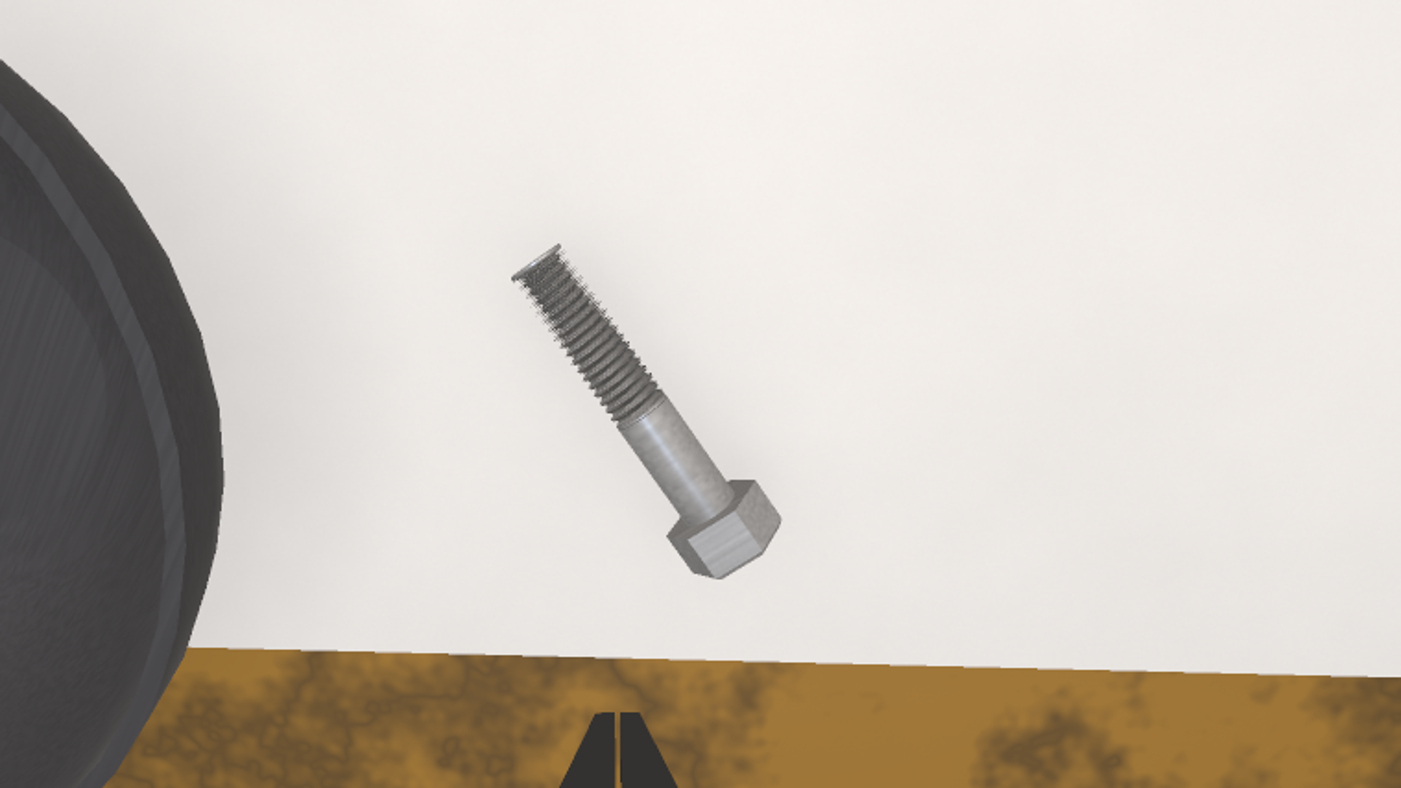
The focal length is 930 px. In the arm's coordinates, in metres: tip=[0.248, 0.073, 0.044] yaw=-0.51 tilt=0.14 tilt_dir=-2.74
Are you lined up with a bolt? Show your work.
Bolt: at (654, 430)
Going straight down, the gripper lands at: (639, 574)
Offset right in the image ≈ 0.005 m
Offset up in the image ≈ 0.037 m
Image right, in the arm's axes = (cos(yaw), sin(yaw)) = (cos(-0.51), sin(-0.51)) = (0.873, -0.488)
Image up, in the arm's axes = (-sin(yaw), cos(yaw)) = (0.488, 0.873)
Move = offset right * image right + offset up * image up = 0.005 * (0.873, -0.488) + 0.037 * (0.488, 0.873) = (0.022, 0.030) m
Target = tip + move = (0.248, 0.073) + (0.022, 0.030) = (0.270, 0.103) m
Length of the move = sqrt(0.022^2 + 0.030^2) = 0.037 m
Lined up (within 0.02 m)? 0.037 >= 0.02, so no
